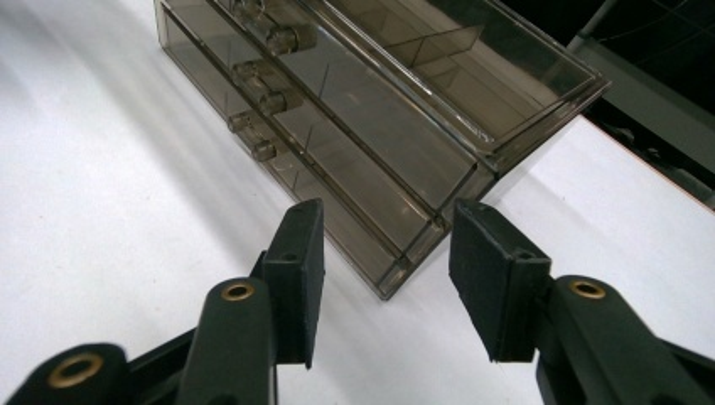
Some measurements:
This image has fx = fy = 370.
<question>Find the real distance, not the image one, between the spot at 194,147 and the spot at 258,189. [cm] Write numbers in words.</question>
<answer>five centimetres</answer>
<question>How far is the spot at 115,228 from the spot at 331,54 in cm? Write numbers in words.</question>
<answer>thirteen centimetres</answer>
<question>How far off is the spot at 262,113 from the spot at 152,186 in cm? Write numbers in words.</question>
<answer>seven centimetres</answer>
